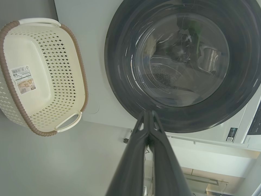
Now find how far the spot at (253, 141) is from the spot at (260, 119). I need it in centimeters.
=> 9.2cm
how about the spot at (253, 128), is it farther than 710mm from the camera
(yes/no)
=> no
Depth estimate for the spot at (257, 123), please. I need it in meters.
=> 0.355m
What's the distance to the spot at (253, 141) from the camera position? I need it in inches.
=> 15.4in
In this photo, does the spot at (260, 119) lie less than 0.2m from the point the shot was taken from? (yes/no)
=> no
